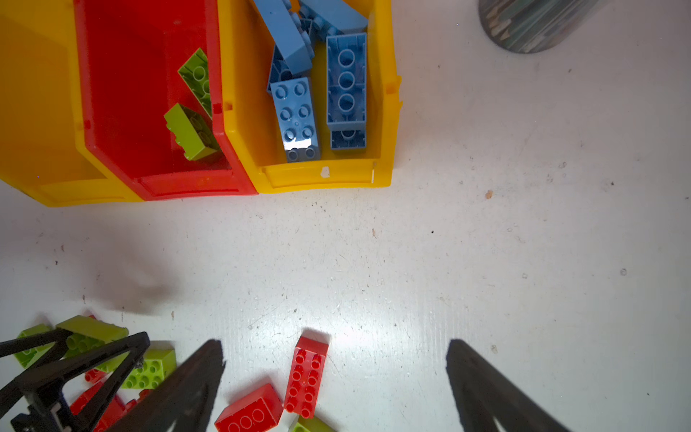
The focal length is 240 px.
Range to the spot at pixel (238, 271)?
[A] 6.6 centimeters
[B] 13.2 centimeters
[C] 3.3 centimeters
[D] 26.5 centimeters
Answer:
D
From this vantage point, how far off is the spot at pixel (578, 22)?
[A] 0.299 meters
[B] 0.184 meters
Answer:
B
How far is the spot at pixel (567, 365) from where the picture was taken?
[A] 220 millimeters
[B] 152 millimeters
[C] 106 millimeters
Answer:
A
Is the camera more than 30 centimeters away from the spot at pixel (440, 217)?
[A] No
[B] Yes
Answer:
A
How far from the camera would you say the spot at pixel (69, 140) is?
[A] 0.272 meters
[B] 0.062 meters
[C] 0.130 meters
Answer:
A
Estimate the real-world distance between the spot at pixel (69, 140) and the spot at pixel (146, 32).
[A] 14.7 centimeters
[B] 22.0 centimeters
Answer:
A
